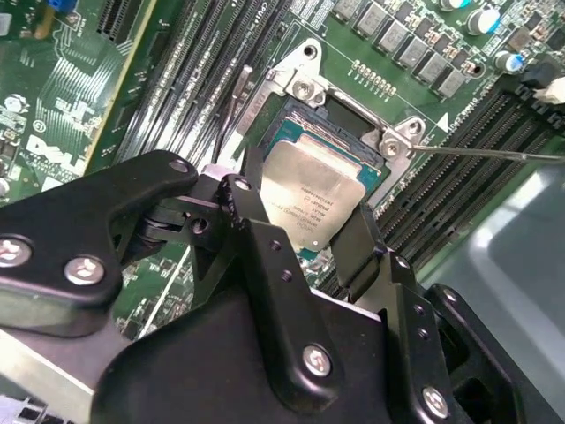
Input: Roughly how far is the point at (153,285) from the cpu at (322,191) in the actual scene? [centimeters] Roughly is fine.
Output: Roughly 11 cm.
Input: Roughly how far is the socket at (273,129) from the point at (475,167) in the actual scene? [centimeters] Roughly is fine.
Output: Roughly 10 cm.
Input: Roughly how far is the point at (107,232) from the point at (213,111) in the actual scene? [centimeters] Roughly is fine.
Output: Roughly 9 cm.
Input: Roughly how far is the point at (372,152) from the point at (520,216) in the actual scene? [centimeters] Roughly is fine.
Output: Roughly 8 cm.
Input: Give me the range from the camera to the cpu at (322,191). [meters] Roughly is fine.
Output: Its depth is about 0.14 m.
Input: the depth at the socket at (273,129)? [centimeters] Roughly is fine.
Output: Around 15 cm.
